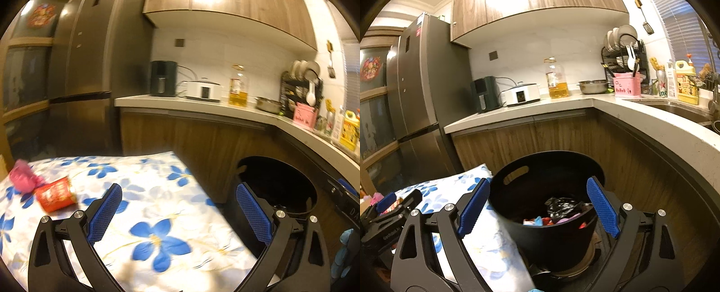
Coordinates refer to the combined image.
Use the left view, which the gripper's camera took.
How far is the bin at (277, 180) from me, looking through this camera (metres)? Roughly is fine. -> 0.33 m
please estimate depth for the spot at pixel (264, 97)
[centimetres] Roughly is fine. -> 111 cm
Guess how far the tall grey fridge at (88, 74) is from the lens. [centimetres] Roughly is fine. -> 60 cm
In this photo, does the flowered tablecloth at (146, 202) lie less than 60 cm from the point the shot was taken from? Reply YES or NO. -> YES
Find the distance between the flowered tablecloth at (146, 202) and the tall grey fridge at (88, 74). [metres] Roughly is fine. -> 0.79 m
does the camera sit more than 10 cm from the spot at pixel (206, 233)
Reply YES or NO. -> YES
